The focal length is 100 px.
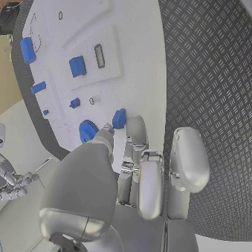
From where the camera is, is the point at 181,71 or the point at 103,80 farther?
the point at 103,80

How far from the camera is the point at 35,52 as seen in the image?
0.172 metres

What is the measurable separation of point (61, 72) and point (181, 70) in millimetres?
198

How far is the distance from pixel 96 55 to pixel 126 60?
39mm

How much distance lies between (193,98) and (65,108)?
0.243 m

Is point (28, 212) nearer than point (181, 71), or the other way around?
point (181, 71)

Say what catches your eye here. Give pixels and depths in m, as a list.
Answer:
- small blue peg [119,119]: 0.132 m

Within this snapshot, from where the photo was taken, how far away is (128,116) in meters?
0.143

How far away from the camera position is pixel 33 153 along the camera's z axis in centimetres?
91.3

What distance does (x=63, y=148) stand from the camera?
33.5cm

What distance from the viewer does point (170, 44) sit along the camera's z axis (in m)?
0.091

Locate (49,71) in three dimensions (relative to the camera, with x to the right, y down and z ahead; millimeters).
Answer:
(-166, -106, 176)

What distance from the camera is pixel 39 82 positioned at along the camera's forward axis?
0.204 meters

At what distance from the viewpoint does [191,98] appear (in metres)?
0.100

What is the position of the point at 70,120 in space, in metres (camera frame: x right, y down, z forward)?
(-0.130, -0.015, 0.217)

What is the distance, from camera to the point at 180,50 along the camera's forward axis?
88 millimetres

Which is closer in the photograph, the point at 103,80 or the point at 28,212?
the point at 103,80

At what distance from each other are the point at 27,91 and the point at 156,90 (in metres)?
0.557
